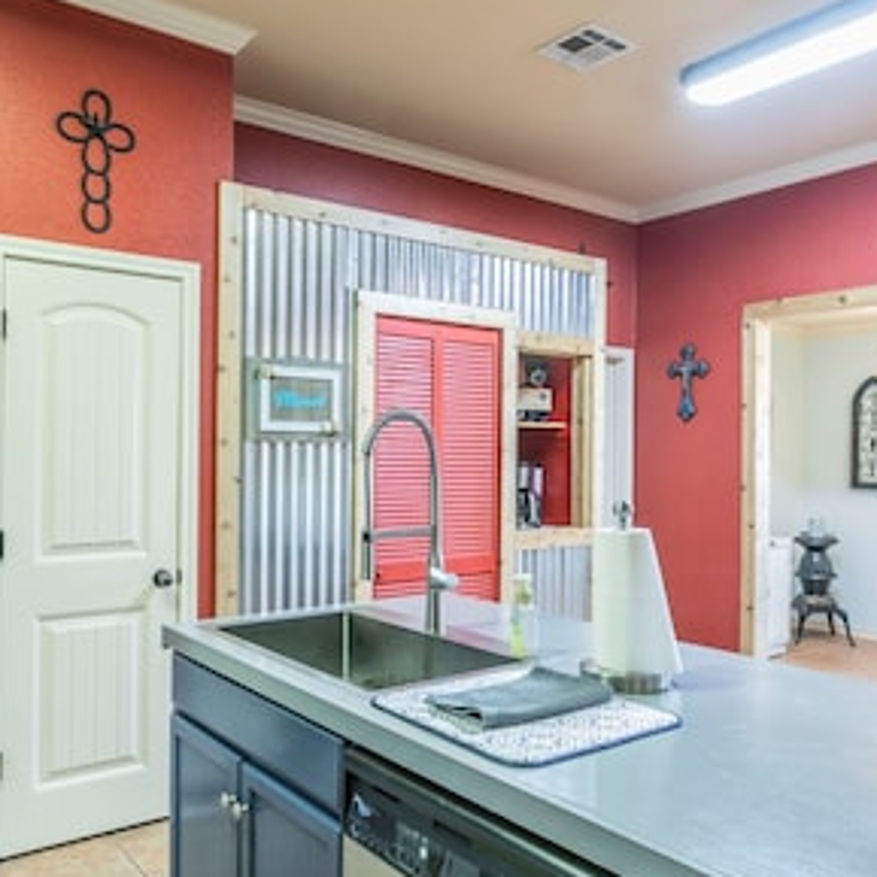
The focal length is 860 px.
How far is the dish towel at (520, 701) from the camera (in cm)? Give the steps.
Edges: (444, 713), (600, 680)
Physical size ≈ 29.0 cm
Apparent size = √((600 - 444)² + (713 - 680)²) = 159 px
Depth = focal length × physical size / apparent size = 860 × 29.0 / 159 = 156.9 cm
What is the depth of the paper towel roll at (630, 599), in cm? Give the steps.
Edges: (636, 526), (636, 690)
Physical size ≈ 32.4 cm
Apparent size = 690 - 526 = 164 px
Depth = focal length × physical size / apparent size = 860 × 32.4 / 164 = 169.9 cm
